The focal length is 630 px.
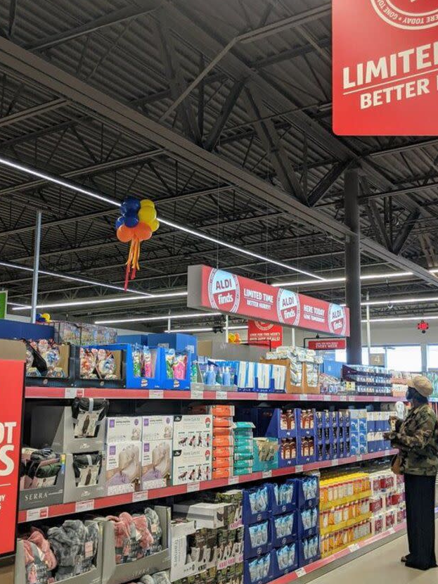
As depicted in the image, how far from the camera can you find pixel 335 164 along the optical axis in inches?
456

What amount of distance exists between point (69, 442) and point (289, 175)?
7.36 m

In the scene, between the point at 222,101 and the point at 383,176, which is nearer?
the point at 222,101

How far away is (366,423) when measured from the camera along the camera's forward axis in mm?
7334

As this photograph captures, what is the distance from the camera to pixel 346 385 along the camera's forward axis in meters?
7.18

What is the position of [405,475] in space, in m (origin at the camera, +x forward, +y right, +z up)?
(6.43, 1.89, -1.87)

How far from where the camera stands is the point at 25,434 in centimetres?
374

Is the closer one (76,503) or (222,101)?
(76,503)

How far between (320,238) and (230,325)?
39.4 ft

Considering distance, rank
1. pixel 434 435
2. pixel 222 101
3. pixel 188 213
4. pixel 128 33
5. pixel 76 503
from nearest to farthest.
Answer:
pixel 76 503
pixel 434 435
pixel 128 33
pixel 222 101
pixel 188 213

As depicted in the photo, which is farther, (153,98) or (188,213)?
(188,213)

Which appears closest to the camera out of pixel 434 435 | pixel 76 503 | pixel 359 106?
pixel 359 106

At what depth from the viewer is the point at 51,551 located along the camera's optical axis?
3330mm

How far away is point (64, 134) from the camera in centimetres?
1079

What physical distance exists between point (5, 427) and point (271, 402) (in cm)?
342

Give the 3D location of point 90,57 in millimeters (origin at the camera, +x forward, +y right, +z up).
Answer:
(8639, -1752, 3188)

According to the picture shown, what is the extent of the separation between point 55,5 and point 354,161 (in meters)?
6.05

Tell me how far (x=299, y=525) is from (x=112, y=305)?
22.8 meters

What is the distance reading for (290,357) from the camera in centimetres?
600

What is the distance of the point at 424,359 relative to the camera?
1068 inches

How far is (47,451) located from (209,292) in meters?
4.40

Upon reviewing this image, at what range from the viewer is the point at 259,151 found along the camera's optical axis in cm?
1211

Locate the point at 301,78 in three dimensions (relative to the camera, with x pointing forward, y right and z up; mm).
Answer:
(9163, 1178, 3058)
